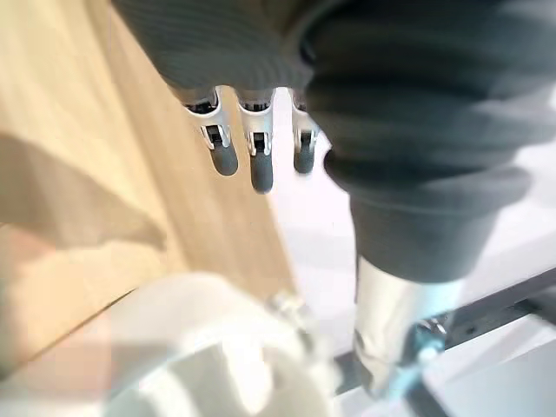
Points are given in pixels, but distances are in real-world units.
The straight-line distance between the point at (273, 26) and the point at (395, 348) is 76 mm.
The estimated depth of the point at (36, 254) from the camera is 82 mm.
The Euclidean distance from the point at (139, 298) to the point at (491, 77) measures 130 mm.
